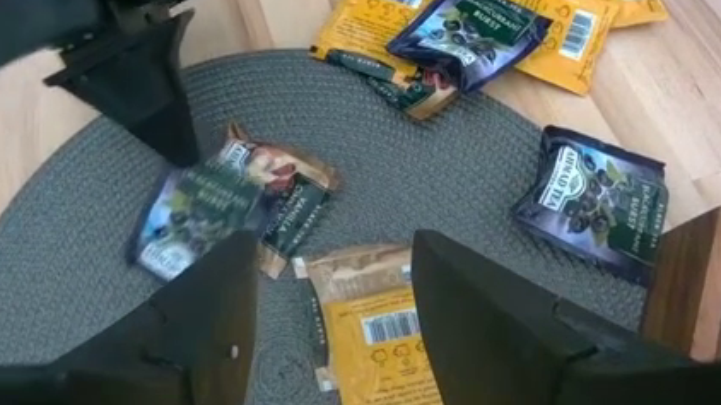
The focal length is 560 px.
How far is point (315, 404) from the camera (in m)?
0.26
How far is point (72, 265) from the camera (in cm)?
30.3
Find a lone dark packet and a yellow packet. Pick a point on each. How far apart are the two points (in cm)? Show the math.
Lone dark packet: pixel (592, 197), depth ≈ 26.7 cm
Yellow packet: pixel (375, 344), depth ≈ 25.8 cm
Difference across the image ≈ 12.7 cm
Depth difference = 26.7 - 25.8 = 0.9 cm
Straight-line distance = sqrt(difference across the image^2 + depth difference^2) = sqrt(12.7^2 + 0.9^2) = 12.7 cm
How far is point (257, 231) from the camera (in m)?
0.29
